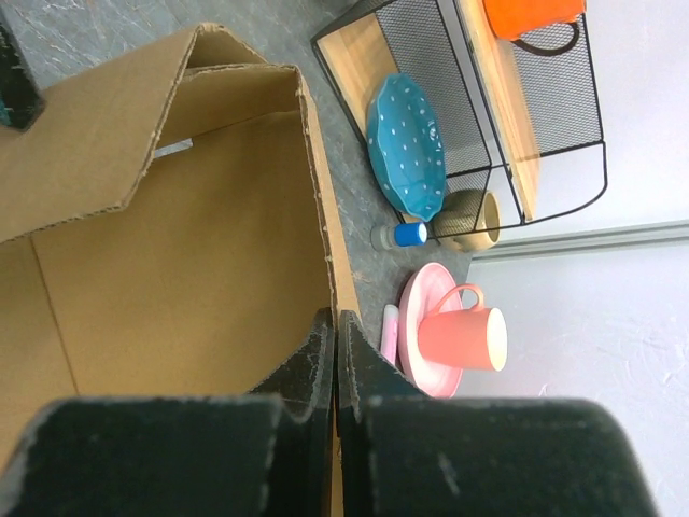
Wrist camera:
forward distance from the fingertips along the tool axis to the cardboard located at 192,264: 4 cm
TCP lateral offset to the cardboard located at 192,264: 6 cm left
